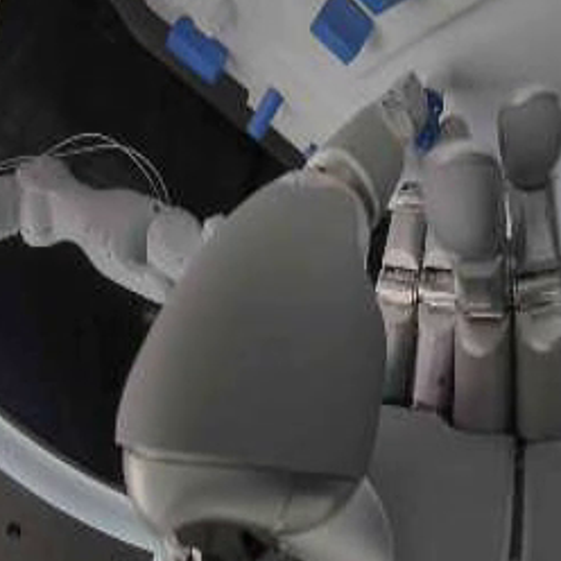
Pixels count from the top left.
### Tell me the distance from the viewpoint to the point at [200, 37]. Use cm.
26 cm.

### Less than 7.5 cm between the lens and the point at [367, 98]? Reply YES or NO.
NO.

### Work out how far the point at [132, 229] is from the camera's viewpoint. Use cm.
44 cm.

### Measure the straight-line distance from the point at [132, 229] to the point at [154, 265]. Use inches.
2 in.

